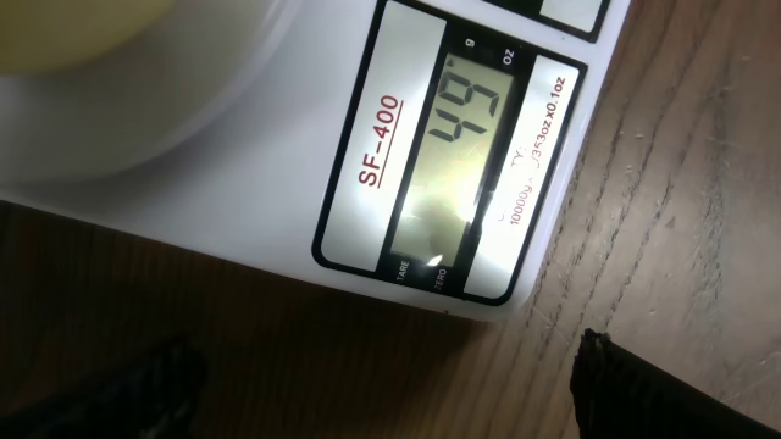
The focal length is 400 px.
[request] In terms of the image's left and right, which way does the white scale at (370, 182) go to reach the pale-yellow bowl at (57, 32)?
[reply] left
[request] Hey, can you tell me if the display at (472, 90) is wider than 4 centimetres? (Y/N)
[reply] N
[request] If the robot picked up the white scale at (370, 182) and carried it over to the pale-yellow bowl at (57, 32), would it move up or down in the image?
[reply] up
[request] If the robot picked up the white scale at (370, 182) and carried it over to the display at (472, 90), would it move up or down in the image?
[reply] up
[request] in the frame, does the display at (472, 90) sit left or right of the pale-yellow bowl at (57, 32)?
[reply] right
